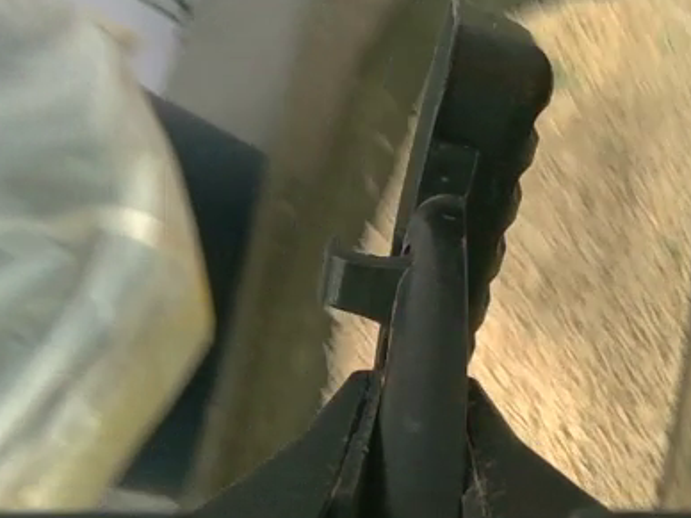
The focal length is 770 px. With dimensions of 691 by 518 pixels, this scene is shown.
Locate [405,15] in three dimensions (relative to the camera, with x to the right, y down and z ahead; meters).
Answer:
(0.031, -0.120, 0.385)

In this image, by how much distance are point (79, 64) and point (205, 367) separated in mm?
135

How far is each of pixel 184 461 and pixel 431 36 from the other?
0.239 m

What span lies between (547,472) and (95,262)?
24.9 centimetres

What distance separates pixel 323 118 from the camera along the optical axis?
374mm

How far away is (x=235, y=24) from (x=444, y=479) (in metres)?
0.667

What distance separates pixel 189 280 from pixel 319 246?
90 mm

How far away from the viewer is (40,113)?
0.300 m

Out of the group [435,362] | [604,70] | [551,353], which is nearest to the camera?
[435,362]

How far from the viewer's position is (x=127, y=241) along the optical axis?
0.309 metres

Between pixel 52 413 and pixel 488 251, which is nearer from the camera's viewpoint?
pixel 488 251

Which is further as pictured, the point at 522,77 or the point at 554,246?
the point at 554,246

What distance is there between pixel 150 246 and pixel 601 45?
0.213 m

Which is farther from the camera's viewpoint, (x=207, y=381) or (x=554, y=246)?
(x=207, y=381)

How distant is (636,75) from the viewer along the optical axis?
31.8 centimetres

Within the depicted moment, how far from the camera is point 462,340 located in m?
0.128

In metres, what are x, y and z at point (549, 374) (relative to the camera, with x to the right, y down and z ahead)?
(0.081, 0.046, 0.297)

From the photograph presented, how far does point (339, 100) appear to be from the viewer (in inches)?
15.05

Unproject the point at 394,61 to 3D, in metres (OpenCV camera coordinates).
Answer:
(0.026, -0.101, 0.401)

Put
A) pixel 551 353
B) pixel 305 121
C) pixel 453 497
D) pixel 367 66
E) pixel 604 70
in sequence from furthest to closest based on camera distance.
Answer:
pixel 367 66
pixel 305 121
pixel 604 70
pixel 551 353
pixel 453 497

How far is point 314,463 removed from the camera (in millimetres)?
97

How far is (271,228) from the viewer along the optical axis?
0.357 meters

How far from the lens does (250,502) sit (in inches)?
3.34
